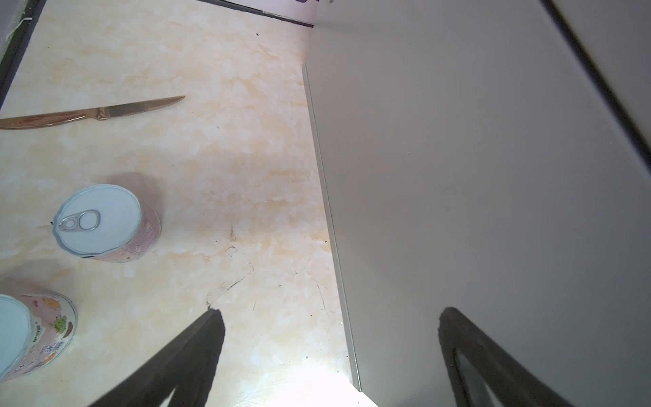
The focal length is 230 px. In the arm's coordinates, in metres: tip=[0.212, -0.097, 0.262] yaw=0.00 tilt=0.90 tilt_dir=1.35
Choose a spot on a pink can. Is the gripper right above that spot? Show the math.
Pink can: at (105, 226)
Where the gripper would land: (277, 306)
Error right in the image ≈ -0.192 m
Error up in the image ≈ 0.078 m
Image right, in the arm's axes = (cos(yaw), sin(yaw)) = (cos(0.00), sin(0.00)) = (1.000, 0.000)
Image up, in the arm's axes = (-sin(yaw), cos(yaw)) = (0.000, 1.000)
Move = error right * image right + error up * image up = -0.192 * (1.000, 0.000) + 0.078 * (0.000, 1.000) = (-0.192, 0.078) m
Goal = tip + move = (0.212, -0.097) + (-0.192, 0.078) = (0.020, -0.019) m
Distance to move = sqrt((-0.192)^2 + 0.078^2) = 0.207 m
Lined up (within 0.02 m)? 0.207 >= 0.02, so no
